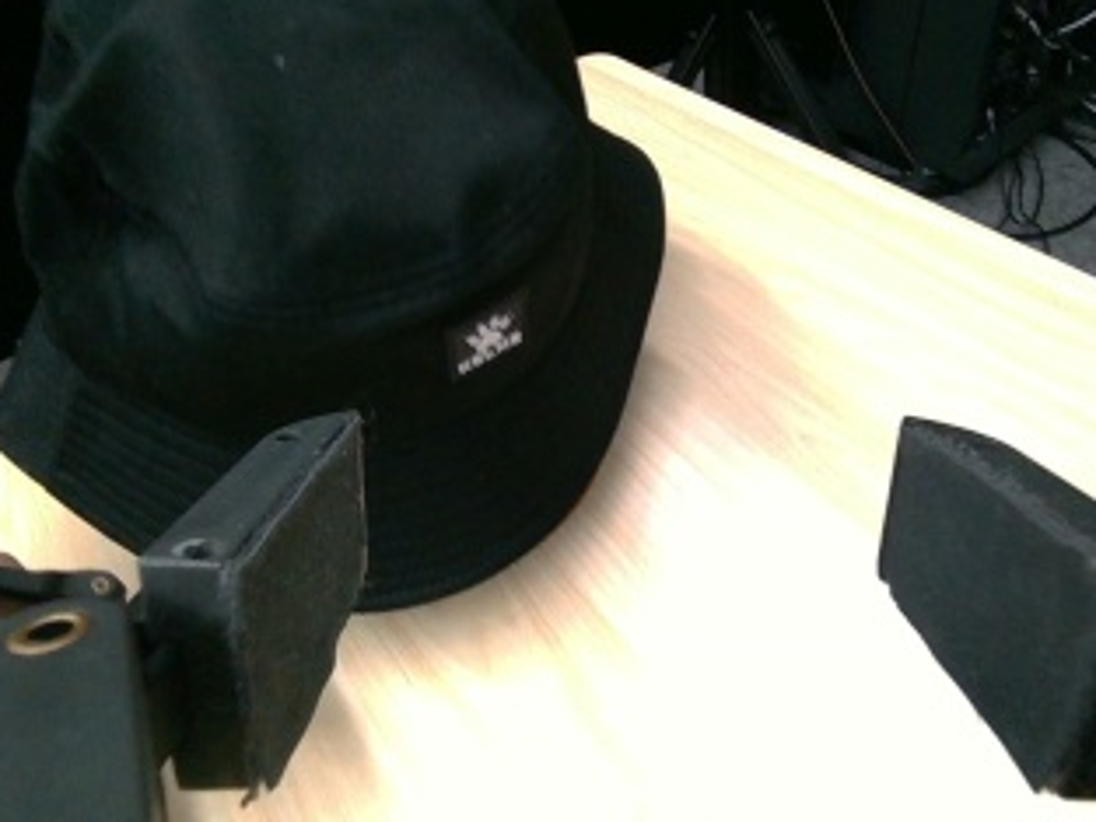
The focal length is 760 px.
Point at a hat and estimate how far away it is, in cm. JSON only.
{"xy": [341, 218], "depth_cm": 19.7}
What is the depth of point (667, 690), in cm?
30.1
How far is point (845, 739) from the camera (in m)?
0.277
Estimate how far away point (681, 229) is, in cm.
46.9
